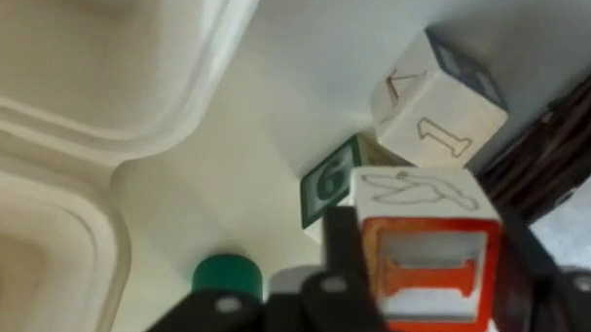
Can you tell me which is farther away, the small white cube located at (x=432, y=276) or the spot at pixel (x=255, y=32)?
The farther one is the spot at pixel (x=255, y=32).
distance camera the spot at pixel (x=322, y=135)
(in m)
Close to 0.254 m.
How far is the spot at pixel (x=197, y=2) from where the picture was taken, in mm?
The depth is 191 mm.
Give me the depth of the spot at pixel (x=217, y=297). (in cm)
The spot at pixel (x=217, y=297) sits about 11.9 cm away.
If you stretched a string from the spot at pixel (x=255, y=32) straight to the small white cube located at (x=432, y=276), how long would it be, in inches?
Just about 4.3 in.
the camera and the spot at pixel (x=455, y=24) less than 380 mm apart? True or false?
true
